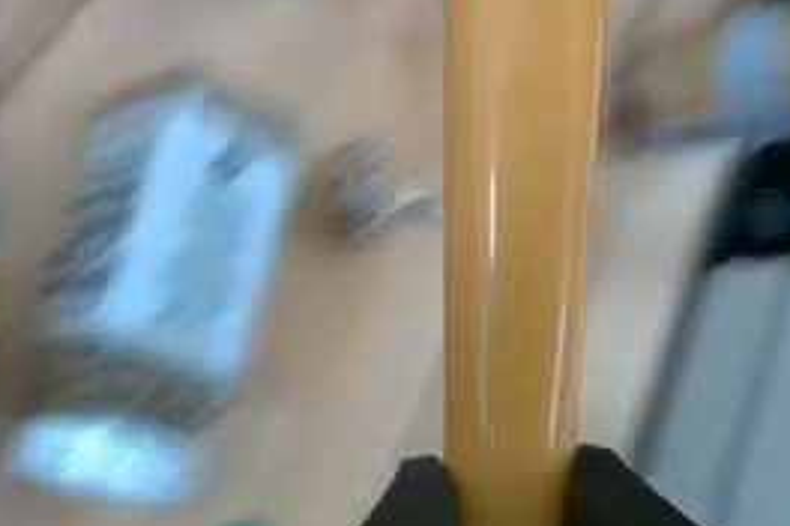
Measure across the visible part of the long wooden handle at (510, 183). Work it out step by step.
True span ≈ 1.4 cm
Endpoints: (447, 183), (588, 183)
Apparent span = 588 − 447 = 141 px
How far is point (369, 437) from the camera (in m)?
0.343
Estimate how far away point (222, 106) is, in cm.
24.9
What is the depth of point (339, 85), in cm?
33.6
